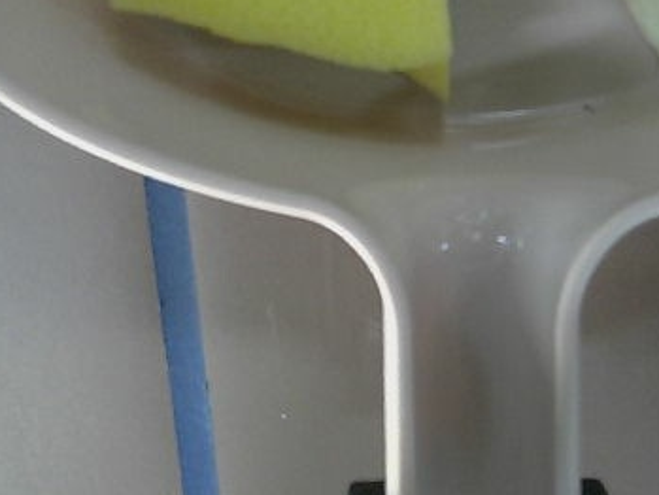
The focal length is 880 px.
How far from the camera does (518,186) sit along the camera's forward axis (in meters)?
0.141

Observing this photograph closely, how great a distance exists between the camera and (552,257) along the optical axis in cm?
13.6

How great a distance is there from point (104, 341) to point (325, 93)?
8.7cm

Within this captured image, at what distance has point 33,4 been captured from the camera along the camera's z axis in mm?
173

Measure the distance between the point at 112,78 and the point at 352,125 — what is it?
0.048 m

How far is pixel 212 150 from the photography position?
15.9 cm

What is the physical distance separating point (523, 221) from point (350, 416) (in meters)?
0.098

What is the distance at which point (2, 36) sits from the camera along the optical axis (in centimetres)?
15.8

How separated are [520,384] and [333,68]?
85 millimetres

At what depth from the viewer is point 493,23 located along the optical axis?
0.185m

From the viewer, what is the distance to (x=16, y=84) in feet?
0.487

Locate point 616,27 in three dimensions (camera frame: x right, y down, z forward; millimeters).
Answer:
(59, -45, 181)

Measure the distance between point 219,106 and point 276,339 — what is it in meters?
0.062

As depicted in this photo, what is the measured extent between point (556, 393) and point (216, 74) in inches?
3.94

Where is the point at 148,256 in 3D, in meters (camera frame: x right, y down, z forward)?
(-0.044, 0.002, 0.221)

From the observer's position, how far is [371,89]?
19.1 centimetres

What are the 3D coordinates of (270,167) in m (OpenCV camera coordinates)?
(-0.010, -0.014, 0.156)

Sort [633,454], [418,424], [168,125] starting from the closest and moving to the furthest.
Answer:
[418,424], [168,125], [633,454]

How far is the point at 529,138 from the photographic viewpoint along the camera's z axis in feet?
0.599

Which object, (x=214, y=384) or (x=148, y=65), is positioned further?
(x=214, y=384)

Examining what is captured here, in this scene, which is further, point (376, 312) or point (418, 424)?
point (376, 312)

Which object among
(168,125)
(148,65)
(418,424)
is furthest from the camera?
(148,65)

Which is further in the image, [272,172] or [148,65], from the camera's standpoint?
[148,65]
